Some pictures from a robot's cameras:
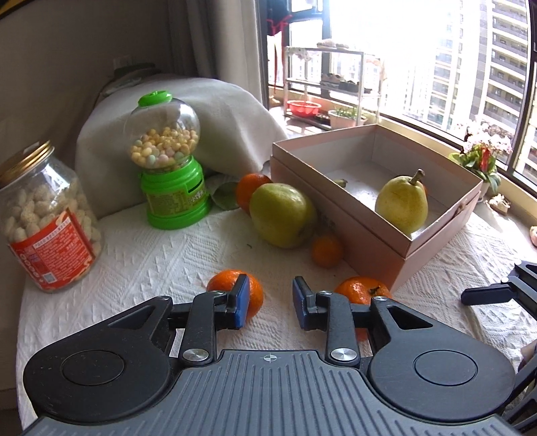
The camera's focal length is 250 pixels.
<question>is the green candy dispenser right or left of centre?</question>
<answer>left</answer>
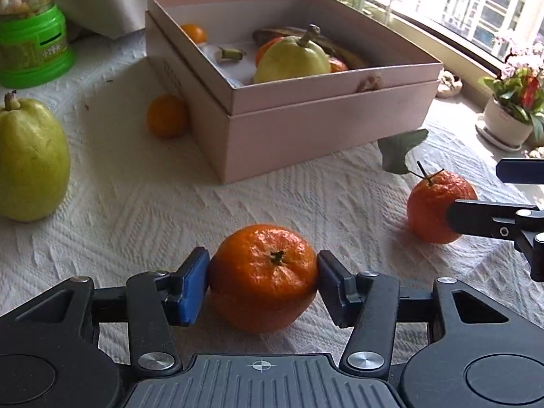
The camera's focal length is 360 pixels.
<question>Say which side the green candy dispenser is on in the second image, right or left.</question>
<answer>left</answer>
